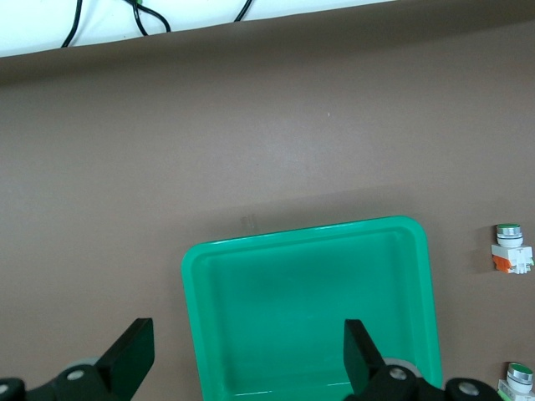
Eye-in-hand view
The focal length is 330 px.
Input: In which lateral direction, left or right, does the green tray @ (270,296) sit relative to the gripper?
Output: right
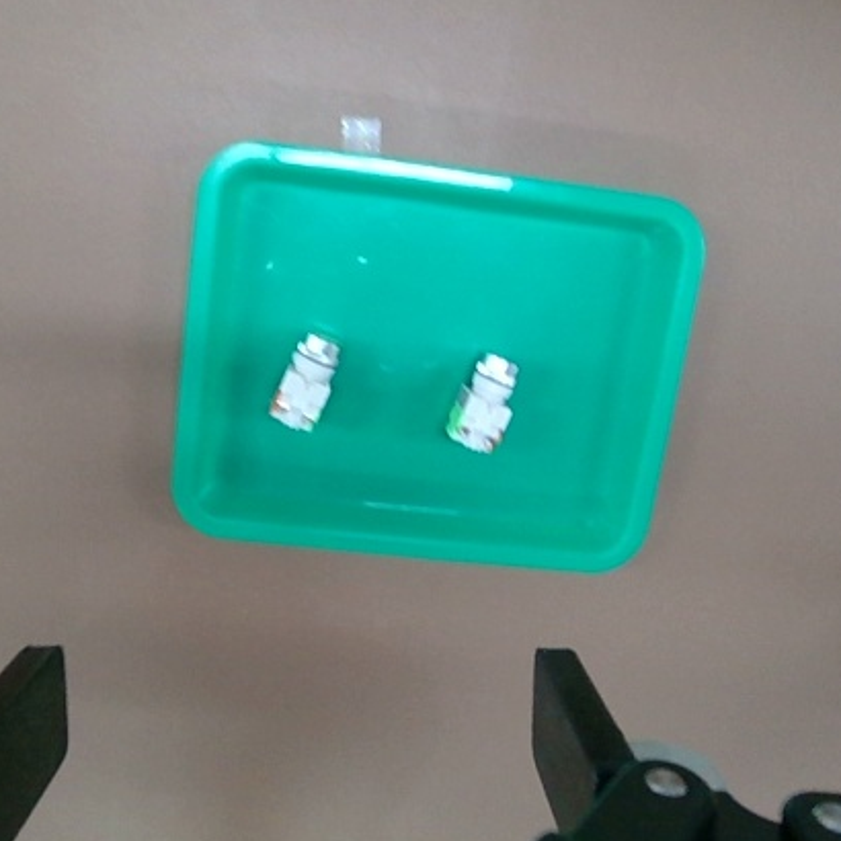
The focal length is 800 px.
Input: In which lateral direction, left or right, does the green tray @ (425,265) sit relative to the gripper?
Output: right
